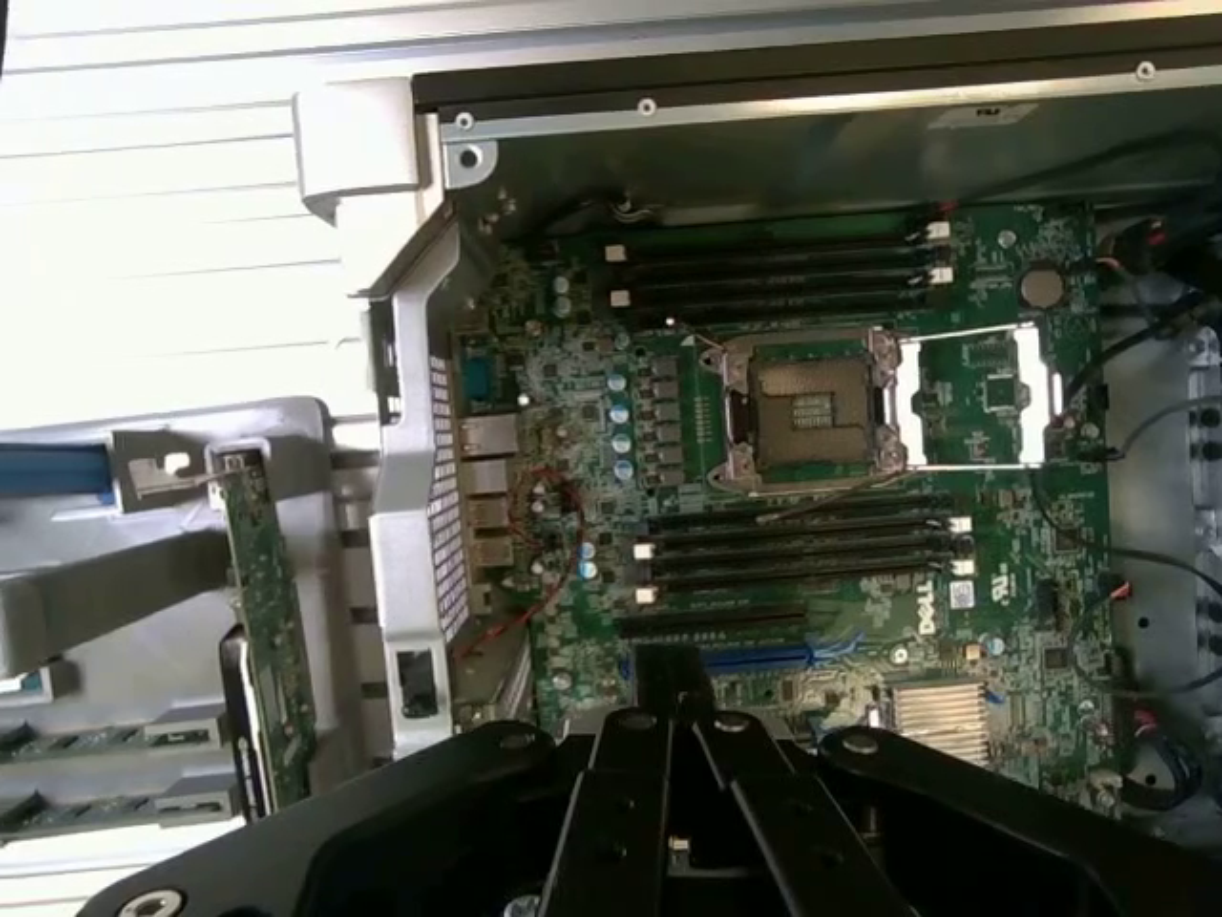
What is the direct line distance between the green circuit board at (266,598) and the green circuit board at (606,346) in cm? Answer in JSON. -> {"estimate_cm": 18.7}
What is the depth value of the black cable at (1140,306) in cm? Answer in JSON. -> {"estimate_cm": 34.8}
